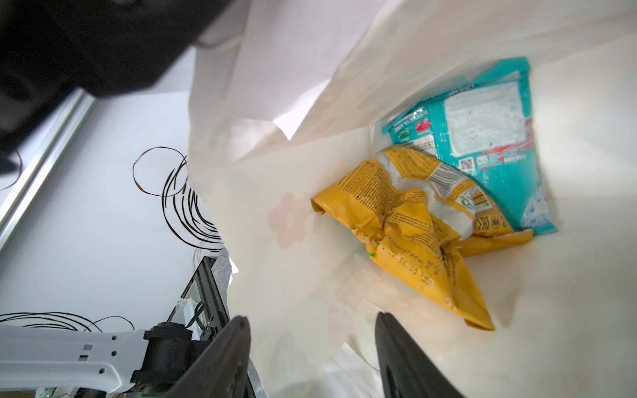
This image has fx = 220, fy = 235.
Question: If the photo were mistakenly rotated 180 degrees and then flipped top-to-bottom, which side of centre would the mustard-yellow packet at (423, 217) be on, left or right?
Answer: left

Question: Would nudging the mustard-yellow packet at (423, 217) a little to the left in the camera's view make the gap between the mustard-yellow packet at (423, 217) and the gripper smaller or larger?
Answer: smaller

